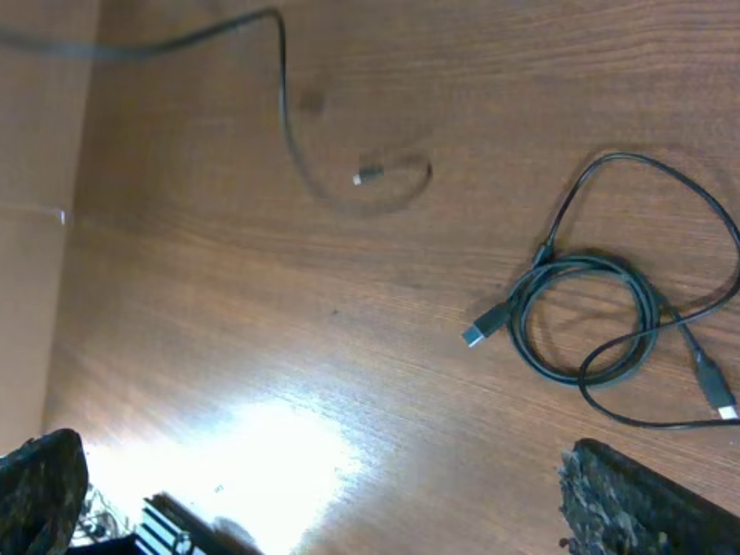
> From the camera, how far is the spot at (10,275) (cm)? Don't use digits.
seventy-three centimetres
> please estimate depth for the spot at (611,39)
Use cm. Don't use digits.
thirty-five centimetres
> How far back from the lens is the spot at (208,228) (cm)? Don't use digits.
fifty-eight centimetres
> Tell me the distance from the viewpoint to the spot at (128,233). Use cm. Don't use digits.
sixty-eight centimetres
